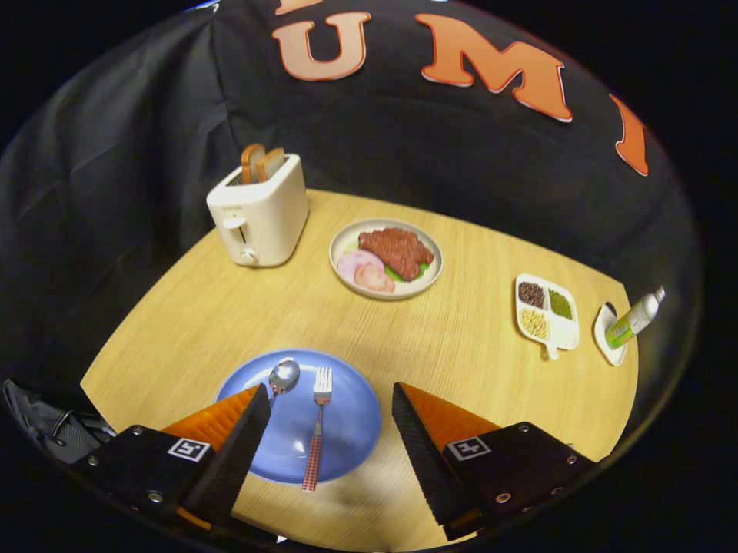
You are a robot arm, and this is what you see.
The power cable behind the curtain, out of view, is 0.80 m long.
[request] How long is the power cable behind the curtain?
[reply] 0.80 m
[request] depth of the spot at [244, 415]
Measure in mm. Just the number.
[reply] 90
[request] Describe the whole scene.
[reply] A light wooden table is set with several plates and dishes, some cutlery, a toaster and a bottle. Behind it hangs dark cloth with large orange letters on it. Two gripper fingers reach in from the bottom of the view.
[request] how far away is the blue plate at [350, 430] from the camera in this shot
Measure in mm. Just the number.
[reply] 245
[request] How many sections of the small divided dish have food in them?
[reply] Three sections of the dish have food in them.
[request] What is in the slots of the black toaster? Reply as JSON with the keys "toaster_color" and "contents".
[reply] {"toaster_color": "white, not black", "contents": "slices of bread"}
